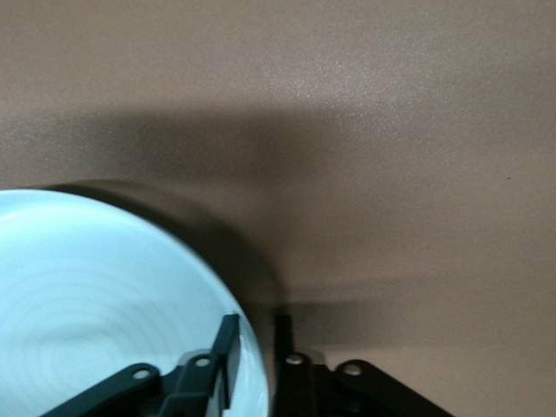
point (58, 180) depth from viewpoint (inches): 5.9
farther one between point (317, 314) and point (489, 72): point (317, 314)
point (293, 407) distance from viewpoint (inches): 3.4
point (377, 61) distance from viewpoint (inches): 5.3
